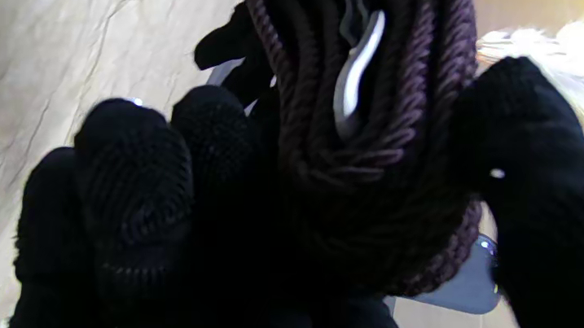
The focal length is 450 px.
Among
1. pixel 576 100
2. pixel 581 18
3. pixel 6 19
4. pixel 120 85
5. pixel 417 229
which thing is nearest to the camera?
pixel 417 229

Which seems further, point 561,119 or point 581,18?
point 581,18

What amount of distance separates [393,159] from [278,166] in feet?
0.075

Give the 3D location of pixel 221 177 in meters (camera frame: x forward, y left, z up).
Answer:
(0.083, 0.013, -0.003)

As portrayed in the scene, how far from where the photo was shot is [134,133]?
71 mm

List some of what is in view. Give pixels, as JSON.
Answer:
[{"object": "dark brown braided belt", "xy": [399, 85]}]

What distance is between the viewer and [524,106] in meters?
0.086

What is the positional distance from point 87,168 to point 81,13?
1.050ft

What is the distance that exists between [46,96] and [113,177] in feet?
0.978

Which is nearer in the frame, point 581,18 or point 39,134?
point 39,134

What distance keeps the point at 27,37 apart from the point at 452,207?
305 millimetres

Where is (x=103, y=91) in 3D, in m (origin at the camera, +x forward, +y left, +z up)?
(0.395, 0.170, 0.065)

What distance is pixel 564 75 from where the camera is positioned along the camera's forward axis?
2.011ft

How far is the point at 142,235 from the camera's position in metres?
0.070

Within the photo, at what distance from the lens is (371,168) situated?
0.277ft

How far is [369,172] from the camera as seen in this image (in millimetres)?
84

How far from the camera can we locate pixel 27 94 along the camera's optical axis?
0.985ft

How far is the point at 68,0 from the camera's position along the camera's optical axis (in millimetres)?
321
